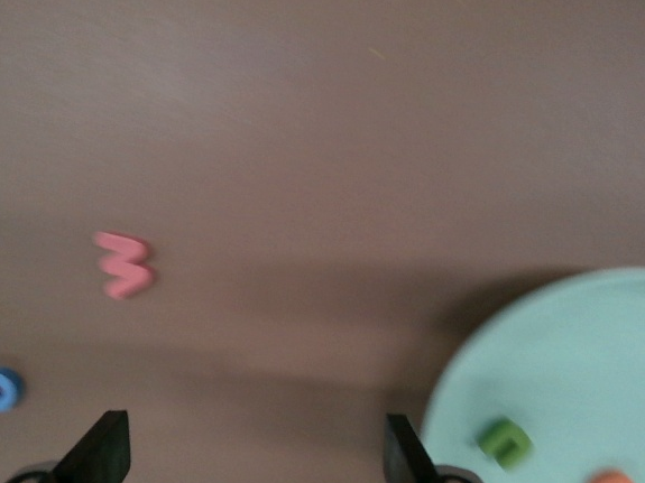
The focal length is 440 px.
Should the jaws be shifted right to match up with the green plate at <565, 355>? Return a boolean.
true
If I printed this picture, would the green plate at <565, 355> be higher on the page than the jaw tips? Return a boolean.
true
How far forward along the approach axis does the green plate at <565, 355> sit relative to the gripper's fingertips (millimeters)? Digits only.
72
